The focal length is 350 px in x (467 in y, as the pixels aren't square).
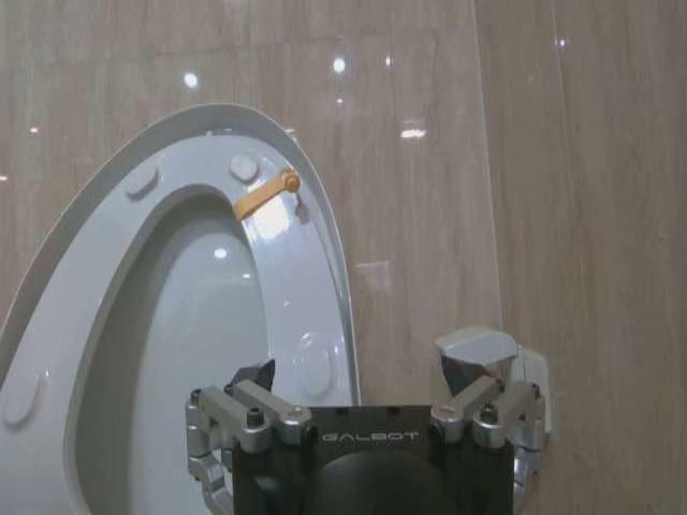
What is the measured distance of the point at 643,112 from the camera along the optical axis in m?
0.336

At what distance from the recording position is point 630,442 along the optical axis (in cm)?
37.0

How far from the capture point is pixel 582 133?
1.402 feet

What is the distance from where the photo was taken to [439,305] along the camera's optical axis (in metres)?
0.678

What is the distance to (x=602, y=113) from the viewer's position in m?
0.390

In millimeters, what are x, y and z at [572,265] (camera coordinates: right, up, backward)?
(295, -5, -456)

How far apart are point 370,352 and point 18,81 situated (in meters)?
0.854

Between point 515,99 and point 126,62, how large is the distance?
781mm

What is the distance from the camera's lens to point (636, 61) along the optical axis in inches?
13.54

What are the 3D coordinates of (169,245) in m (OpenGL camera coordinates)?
(-0.227, 0.014, -0.440)

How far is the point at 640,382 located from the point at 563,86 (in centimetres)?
28.8

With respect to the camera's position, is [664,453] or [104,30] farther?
[104,30]

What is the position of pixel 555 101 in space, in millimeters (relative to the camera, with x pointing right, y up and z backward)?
(287, 165, -481)

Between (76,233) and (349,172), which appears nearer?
(76,233)

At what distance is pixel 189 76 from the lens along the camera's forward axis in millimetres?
733

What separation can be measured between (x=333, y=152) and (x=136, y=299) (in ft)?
1.403

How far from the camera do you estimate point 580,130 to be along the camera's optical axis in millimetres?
429

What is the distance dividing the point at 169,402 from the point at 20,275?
532mm

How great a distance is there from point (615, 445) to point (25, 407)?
0.622m

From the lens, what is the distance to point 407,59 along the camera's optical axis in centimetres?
73.7

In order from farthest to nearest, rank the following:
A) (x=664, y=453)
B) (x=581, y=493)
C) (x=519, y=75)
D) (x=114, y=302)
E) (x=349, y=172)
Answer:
(x=349, y=172) > (x=519, y=75) > (x=581, y=493) > (x=114, y=302) > (x=664, y=453)

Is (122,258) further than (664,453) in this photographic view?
Yes

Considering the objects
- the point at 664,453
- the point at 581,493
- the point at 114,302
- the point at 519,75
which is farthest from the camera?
the point at 519,75
